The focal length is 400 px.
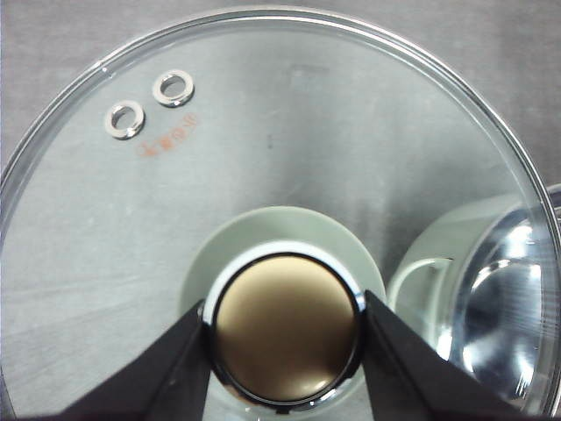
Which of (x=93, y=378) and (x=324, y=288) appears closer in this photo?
(x=324, y=288)

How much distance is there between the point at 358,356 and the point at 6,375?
1.298 feet

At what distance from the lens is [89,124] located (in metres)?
0.410

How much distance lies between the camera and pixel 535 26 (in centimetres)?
46.3

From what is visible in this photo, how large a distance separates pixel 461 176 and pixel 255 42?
266 millimetres

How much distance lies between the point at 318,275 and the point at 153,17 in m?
0.429

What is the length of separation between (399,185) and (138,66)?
0.319 meters

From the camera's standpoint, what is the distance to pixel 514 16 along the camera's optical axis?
1.520 ft

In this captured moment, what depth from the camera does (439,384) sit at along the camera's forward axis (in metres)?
0.078

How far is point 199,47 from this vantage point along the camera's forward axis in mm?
433

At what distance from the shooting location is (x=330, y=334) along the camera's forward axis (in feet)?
0.345

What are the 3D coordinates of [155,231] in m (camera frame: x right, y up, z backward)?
(-0.135, -0.022, -0.396)

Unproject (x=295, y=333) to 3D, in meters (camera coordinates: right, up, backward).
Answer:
(0.001, -0.033, -0.105)

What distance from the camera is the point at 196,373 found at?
102 mm

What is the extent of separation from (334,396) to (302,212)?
0.056 metres

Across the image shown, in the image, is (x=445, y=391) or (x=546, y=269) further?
(x=546, y=269)

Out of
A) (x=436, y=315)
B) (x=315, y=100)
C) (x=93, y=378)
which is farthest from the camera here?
(x=315, y=100)

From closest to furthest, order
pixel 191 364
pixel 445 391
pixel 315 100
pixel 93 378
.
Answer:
pixel 445 391, pixel 191 364, pixel 93 378, pixel 315 100

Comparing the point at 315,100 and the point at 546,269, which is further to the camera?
the point at 315,100

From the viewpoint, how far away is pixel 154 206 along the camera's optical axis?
401 mm

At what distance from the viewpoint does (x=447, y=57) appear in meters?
0.448

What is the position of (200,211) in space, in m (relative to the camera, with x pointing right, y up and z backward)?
(-0.093, -0.002, -0.403)

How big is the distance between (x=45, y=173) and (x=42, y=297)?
122 millimetres
